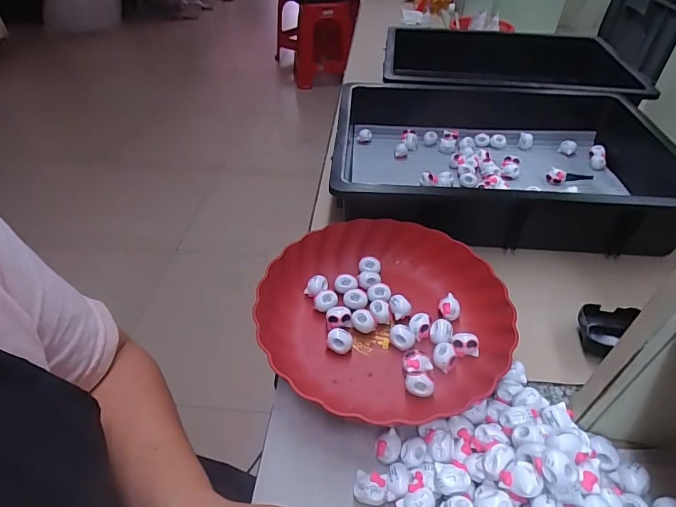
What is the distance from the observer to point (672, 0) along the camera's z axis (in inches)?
31.86

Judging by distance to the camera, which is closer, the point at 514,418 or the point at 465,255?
the point at 514,418

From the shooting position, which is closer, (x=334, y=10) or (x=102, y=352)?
(x=102, y=352)

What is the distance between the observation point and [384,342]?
0.430 metres

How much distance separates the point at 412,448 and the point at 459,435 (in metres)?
0.041

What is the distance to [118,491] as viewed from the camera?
23.2cm

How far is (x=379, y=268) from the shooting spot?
48.9 centimetres

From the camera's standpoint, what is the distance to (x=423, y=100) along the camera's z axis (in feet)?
2.279

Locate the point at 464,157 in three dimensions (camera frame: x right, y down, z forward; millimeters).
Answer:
(198, -149, 654)

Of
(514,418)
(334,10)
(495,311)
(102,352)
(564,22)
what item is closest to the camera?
(102,352)

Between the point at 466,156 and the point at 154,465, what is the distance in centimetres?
58.6

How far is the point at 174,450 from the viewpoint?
256 mm

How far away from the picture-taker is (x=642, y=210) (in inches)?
18.05

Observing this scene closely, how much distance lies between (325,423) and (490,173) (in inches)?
17.24

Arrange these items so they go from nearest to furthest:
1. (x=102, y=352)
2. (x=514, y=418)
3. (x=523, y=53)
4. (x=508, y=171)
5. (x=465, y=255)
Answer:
(x=102, y=352) < (x=514, y=418) < (x=465, y=255) < (x=508, y=171) < (x=523, y=53)

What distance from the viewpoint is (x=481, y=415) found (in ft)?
1.172

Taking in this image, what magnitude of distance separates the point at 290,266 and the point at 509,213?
25.7 centimetres

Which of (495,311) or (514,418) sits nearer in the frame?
(514,418)

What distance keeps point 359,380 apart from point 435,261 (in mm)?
166

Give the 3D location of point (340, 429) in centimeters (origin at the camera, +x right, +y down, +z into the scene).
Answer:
(0.2, 15.4, 36.7)

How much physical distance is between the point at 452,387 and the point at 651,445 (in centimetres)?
15.5

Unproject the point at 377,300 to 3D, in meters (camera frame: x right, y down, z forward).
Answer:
(0.042, 0.050, 0.446)

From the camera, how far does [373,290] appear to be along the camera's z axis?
45.7 centimetres
